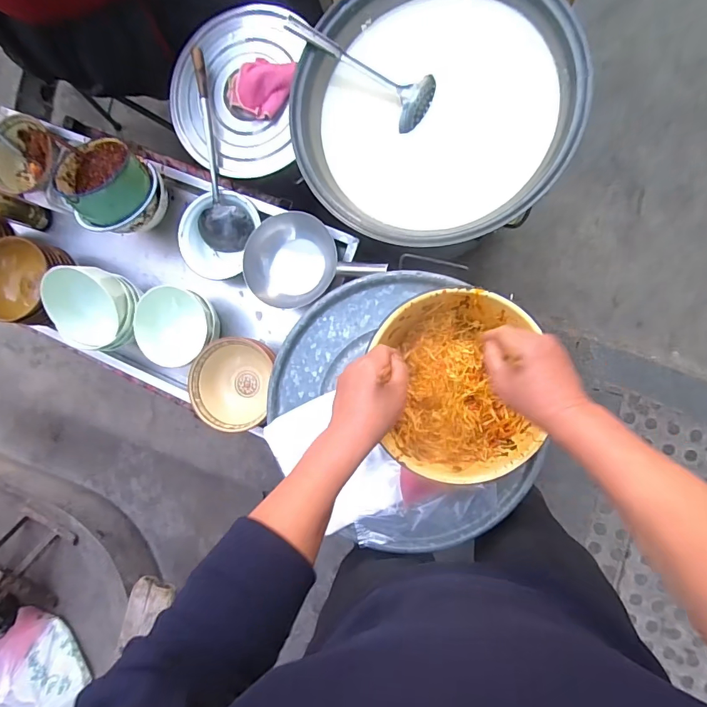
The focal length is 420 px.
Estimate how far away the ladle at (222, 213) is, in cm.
93.8
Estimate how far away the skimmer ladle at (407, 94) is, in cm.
79.9
